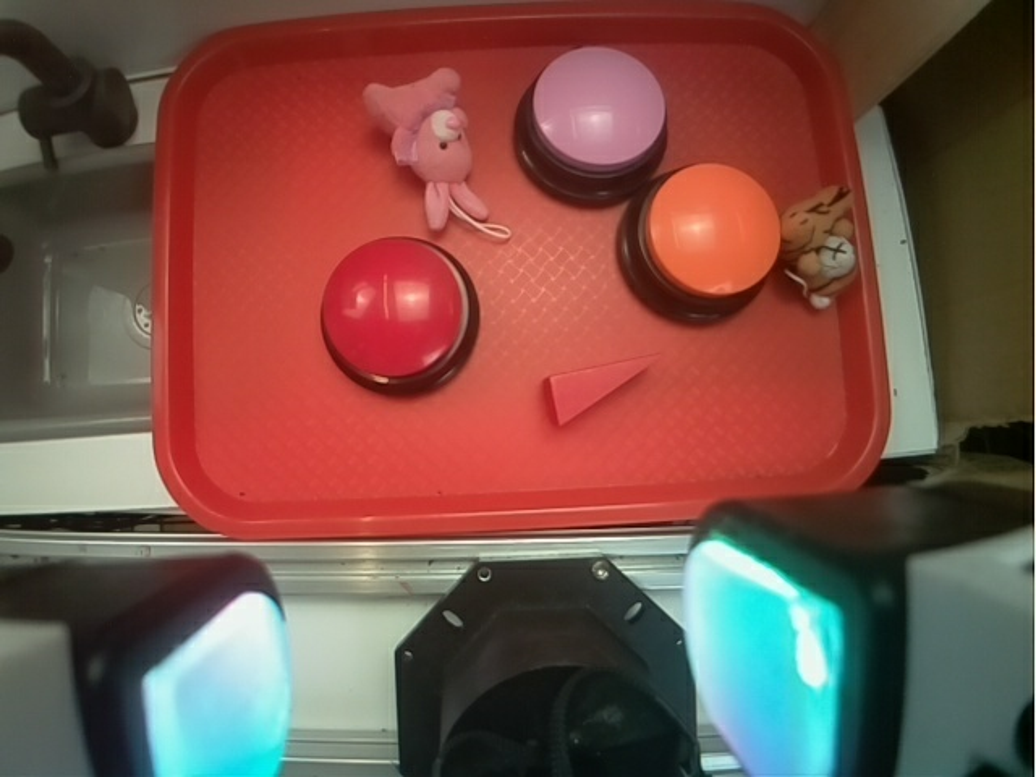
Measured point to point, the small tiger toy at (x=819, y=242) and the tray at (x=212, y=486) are 35.7 cm apart.
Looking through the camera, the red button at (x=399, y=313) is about 27.1 cm away.
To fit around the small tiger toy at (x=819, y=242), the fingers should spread 3.9 cm.
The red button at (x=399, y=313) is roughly 8.2 cm across.
